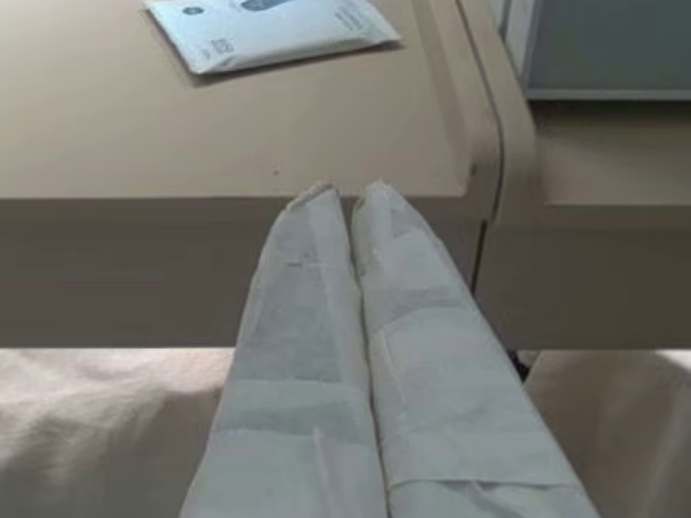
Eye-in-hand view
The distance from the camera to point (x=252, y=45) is 54.6 cm.
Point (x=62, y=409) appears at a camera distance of 73.7 cm.
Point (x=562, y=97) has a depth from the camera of 50.6 cm.
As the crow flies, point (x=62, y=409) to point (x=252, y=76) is 33.2 cm.
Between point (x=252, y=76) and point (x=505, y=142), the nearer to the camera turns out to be point (x=505, y=142).
